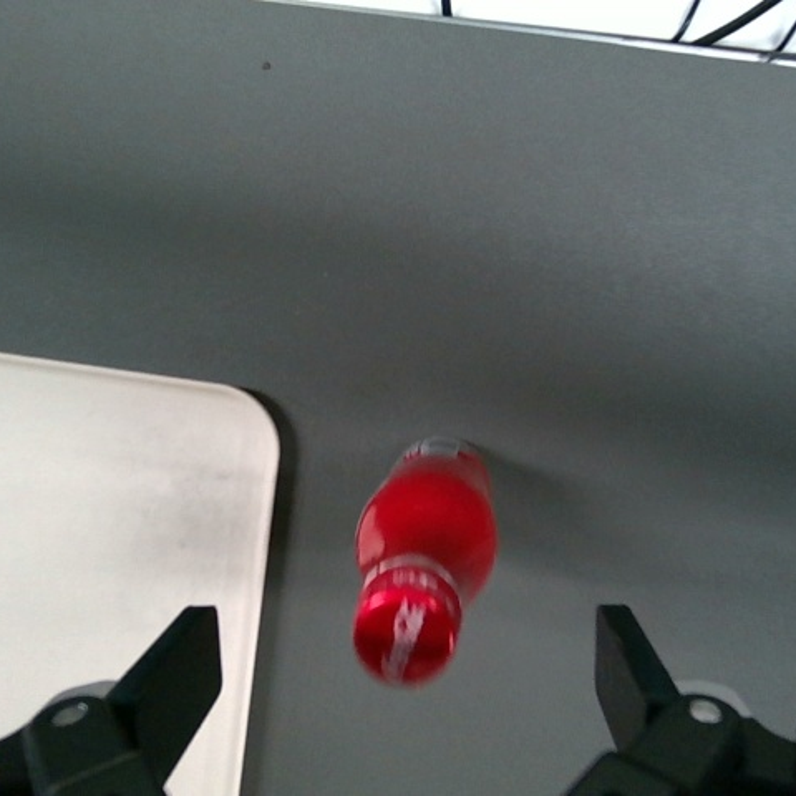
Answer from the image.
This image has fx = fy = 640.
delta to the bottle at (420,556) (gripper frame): Right: 0 centimeters, up: 1 centimeter, forward: 2 centimeters.
